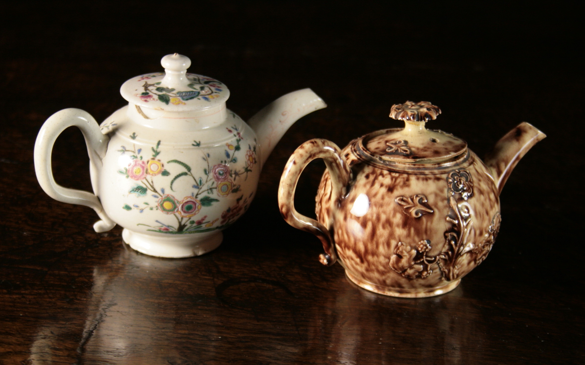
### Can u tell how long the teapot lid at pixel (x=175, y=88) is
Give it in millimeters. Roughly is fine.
~70 millimetres

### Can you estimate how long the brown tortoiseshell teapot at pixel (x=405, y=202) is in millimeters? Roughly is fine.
~166 millimetres

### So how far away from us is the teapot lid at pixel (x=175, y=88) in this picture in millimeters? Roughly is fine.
~649 millimetres

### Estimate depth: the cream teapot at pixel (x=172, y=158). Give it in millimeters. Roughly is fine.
~632 millimetres

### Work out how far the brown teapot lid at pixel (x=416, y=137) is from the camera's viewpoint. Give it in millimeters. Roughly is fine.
~624 millimetres

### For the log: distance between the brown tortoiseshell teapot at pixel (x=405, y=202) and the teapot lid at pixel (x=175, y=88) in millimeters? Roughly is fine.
~168 millimetres

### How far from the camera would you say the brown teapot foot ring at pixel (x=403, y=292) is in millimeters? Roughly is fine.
~635 millimetres

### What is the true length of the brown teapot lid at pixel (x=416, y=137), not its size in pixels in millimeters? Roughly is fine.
~64 millimetres

